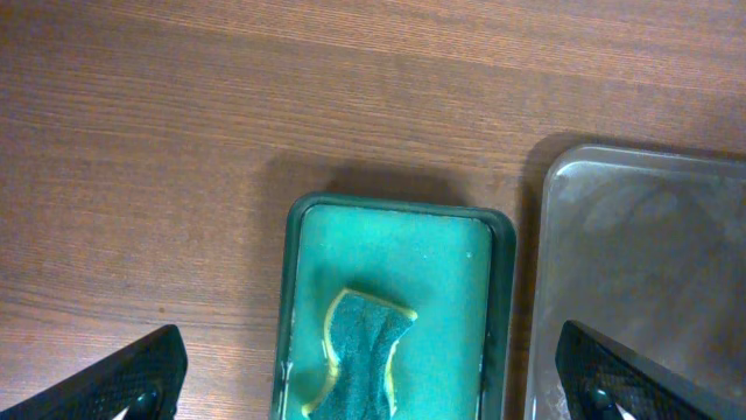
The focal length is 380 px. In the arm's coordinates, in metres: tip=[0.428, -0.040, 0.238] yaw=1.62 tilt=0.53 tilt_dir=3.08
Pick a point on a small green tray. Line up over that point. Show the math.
Small green tray: at (491, 217)
Where the gripper would land: (354, 269)
Gap right in the image: about 0.117 m
Gap up in the image: about 0.046 m
Image right, in the arm's axes = (cos(yaw), sin(yaw)) = (cos(1.62), sin(1.62)) = (-0.049, 0.999)
Image up, in the arm's axes = (-sin(yaw), cos(yaw)) = (-0.999, -0.049)
Move = gap right * image right + gap up * image up = 0.117 * (-0.049, 0.999) + 0.046 * (-0.999, -0.049) = (-0.052, 0.115) m
Goal = tip + move = (0.428, -0.040) + (-0.052, 0.115) = (0.376, 0.075) m
Length of the move = sqrt((-0.052)^2 + 0.115^2) = 0.126 m
Lined up before moving (within 0.02 m)? 0.126 >= 0.02, so no
